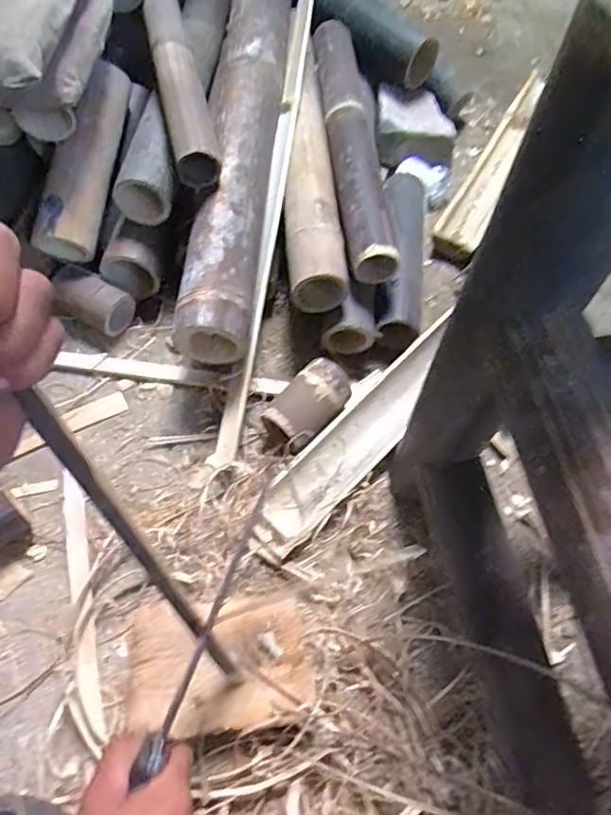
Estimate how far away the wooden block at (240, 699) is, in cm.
53.3
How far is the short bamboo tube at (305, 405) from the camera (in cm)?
65.3
